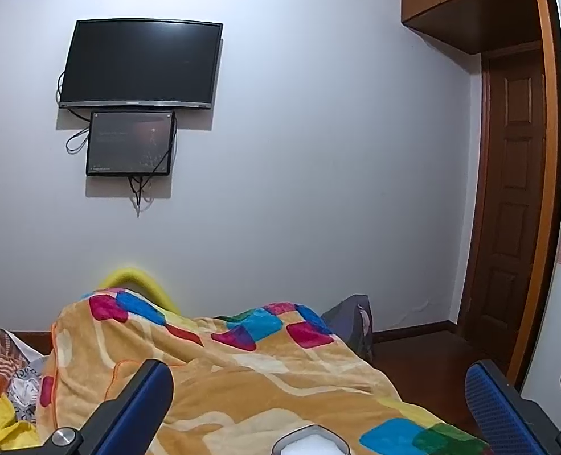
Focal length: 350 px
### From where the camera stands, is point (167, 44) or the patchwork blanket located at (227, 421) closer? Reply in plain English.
Between point (167, 44) and the patchwork blanket located at (227, 421), the lens is nearest to the patchwork blanket located at (227, 421).

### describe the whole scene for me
It's an indoor room with a bed covered by a tan blanket with bright colored patches. Two dark screens hang one above the other on a plain pale wall, with loose cables around them, and a brown paneled door is on the right. Blue gripper fingers stick in from the lower left and lower right.

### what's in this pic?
A bedroom with a colorful blanket on a bed, two screens on a pale wall and a brown door, with two blue gripper fingers in the foreground.

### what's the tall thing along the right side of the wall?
It's a brown paneled door.

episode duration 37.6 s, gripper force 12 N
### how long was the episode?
37.6 s

